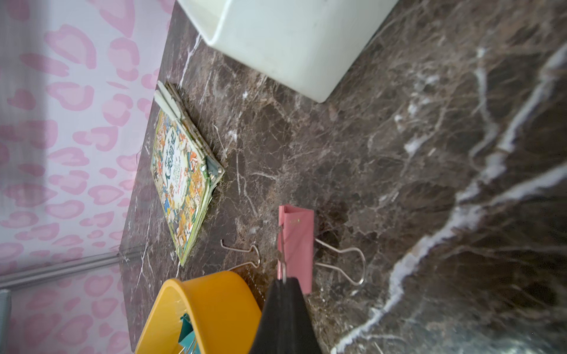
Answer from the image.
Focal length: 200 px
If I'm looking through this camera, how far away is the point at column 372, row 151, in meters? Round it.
The point at column 372, row 151 sits about 0.13 meters away.

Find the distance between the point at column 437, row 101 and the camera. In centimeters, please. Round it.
It's 10 centimeters away.

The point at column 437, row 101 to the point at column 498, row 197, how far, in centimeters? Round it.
Estimated: 5 centimeters.

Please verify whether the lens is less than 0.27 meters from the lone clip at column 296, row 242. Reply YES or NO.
YES

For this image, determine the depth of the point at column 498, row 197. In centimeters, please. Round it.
That's 9 centimeters.

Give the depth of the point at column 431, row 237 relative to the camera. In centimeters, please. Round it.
Close to 11 centimeters.

